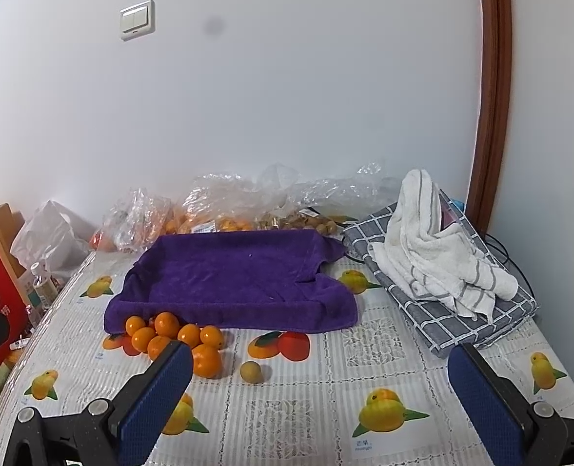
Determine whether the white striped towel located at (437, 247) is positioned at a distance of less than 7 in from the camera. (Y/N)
N.
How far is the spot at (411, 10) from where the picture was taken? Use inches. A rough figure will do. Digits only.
18
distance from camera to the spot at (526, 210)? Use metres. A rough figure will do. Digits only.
0.48
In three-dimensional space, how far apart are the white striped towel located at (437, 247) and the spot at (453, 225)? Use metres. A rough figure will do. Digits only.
0.06
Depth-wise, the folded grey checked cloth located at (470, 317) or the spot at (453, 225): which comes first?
folded grey checked cloth located at (470, 317)
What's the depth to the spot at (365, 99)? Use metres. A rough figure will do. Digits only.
0.58
